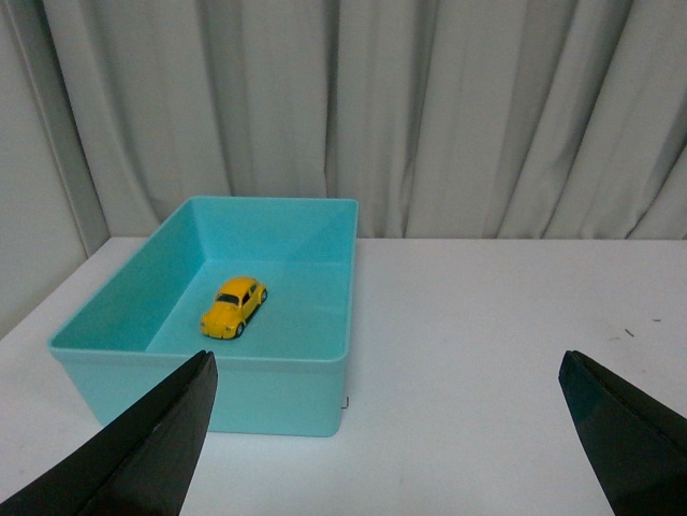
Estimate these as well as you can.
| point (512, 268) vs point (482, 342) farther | point (512, 268) |
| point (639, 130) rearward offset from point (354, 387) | 5.4 inches |
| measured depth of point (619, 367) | 18.1 inches |
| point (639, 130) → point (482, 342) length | 14.5 inches |
